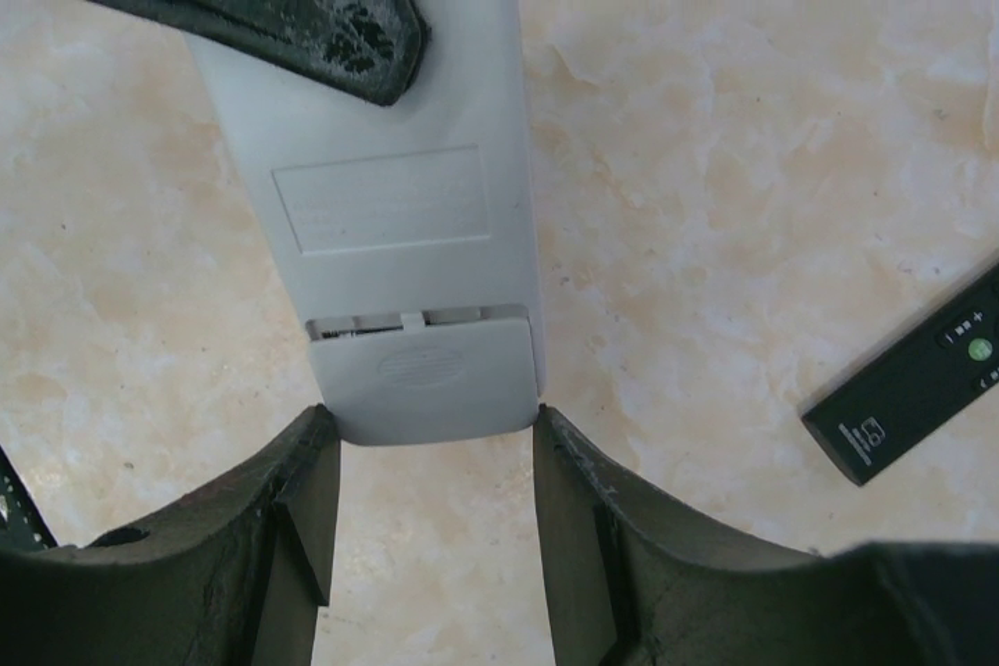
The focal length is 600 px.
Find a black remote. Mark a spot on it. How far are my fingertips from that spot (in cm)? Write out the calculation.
Where the fingertips would meet: at (436, 420), depth ≈ 14.9 cm
Black remote: at (977, 339), depth ≈ 24.5 cm
Forward = object depth - fingertip depth = 24.5 - 14.9 = 9.6 cm
Right of the fingertips ≈ 22.1 cm
Down from the fingertips ≈ -2.0 cm
Straight-line distance = sqrt(forward^2 + right^2 + down^2) = sqrt(9.6^2 + 22.1^2 + (-2.0)^2) = 24.2 cm
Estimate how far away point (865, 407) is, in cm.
25.0
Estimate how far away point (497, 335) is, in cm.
12.4
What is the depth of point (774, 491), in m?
0.27
